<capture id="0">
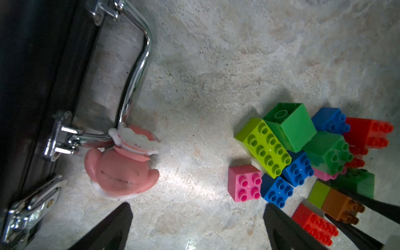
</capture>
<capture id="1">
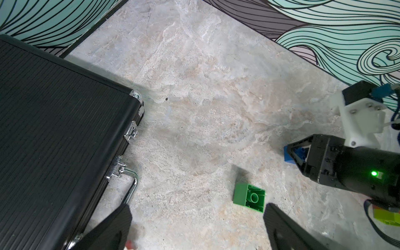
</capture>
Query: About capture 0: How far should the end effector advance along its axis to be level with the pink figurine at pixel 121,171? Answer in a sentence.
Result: Ignoring sideways offset, the pink figurine at pixel 121,171 is ahead of the fingertips along the approach axis by 1.8 cm.
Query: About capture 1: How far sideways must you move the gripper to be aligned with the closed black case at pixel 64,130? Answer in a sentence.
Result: The lateral move that lines the hand up with the closed black case at pixel 64,130 is 16.2 cm to the left.
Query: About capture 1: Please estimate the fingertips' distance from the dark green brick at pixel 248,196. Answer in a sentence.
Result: The straight-line distance between the gripper tips and the dark green brick at pixel 248,196 is 16.0 cm.
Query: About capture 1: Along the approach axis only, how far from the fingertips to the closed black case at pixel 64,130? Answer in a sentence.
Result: Along the gripper's pointing direction, the closed black case at pixel 64,130 lies ahead of the fingertips by 8.9 cm.
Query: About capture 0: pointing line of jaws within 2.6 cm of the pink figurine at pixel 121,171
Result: no
